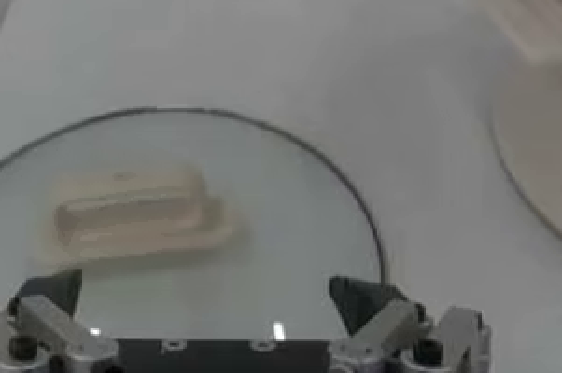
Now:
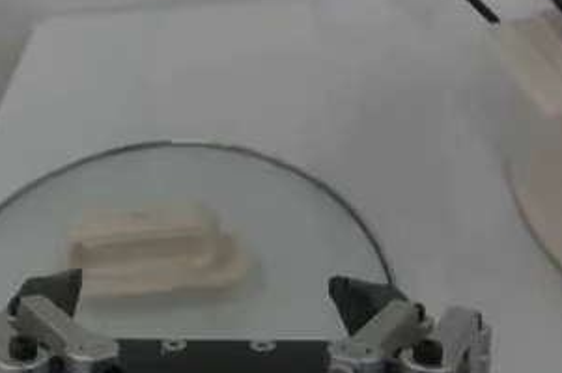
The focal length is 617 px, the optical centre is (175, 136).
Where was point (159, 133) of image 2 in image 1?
[142, 100]
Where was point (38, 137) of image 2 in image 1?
[19, 107]
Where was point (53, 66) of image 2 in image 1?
[33, 36]
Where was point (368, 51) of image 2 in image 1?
[351, 13]
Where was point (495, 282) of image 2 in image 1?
[480, 235]
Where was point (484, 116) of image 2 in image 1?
[467, 74]
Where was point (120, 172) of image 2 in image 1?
[104, 139]
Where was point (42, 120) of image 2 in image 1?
[23, 90]
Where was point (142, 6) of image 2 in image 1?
out of view
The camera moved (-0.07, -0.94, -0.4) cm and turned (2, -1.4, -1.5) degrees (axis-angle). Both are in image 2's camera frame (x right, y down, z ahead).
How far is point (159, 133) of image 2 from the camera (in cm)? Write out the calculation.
Match in image 1: (142, 100)
Lens distortion: small
Corrected for the turn = (142, 100) rotated by (-2, 1.4, 1.5) degrees = (158, 121)
Disparity in y = 121 - 133 = -12 px
Pixels from centre = 121 - 136 = -15 px
Depth = (focal length * move down - pixels from centre * move ahead) / disparity = (617 * (-0.94) - (-15) * (-0.4)) / (-12) = (-579.98 - 6) / (-12) = -585.98 / (-12) = 48.8 cm
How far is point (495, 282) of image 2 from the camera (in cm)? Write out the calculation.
Match in image 1: (480, 235)
Lens distortion: small
Corrected for the turn = (480, 235) rotated by (-2, 1.4, 1.5) degrees = (498, 267)
Disparity in y = 267 - 282 = -15 px
Pixels from centre = 267 - 136 = 131 px
Depth = (focal length * move down - pixels from centre * move ahead) / disparity = (617 * (-0.94) - 131 * (-0.4)) / (-15) = (-579.98 - (-52.4)) / (-15) = -527.58 / (-15) = 35.2 cm
